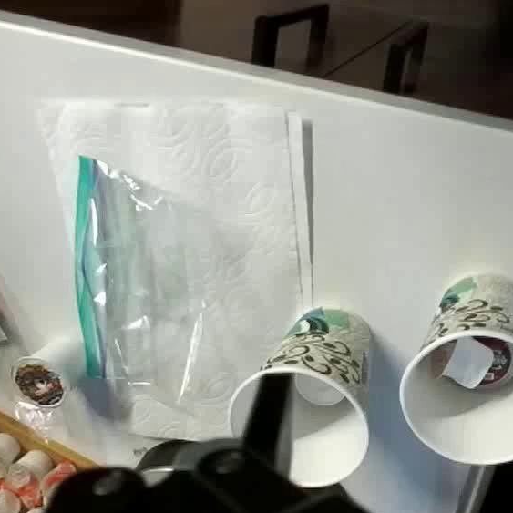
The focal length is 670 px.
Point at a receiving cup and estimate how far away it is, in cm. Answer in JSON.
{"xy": [322, 353], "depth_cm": 41.1}
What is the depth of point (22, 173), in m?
0.484
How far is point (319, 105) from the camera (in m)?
0.419
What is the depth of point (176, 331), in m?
0.522
